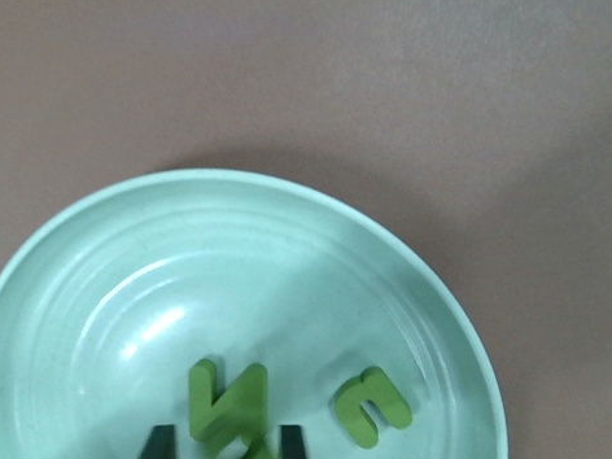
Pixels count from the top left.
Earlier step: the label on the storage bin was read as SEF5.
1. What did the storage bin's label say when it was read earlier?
The storage bin's label said SEF5.
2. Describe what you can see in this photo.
A pale mint-green round plate sits on a plain brownish surface. Two green letter-shaped pieces are on the plate. Dark gripper tips show at the bottom edge of the photo.
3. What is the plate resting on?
It is resting on a plain, brownish-grey surface.
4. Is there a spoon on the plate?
No, there isn't.
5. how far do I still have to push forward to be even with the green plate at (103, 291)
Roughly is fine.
4 centimetres
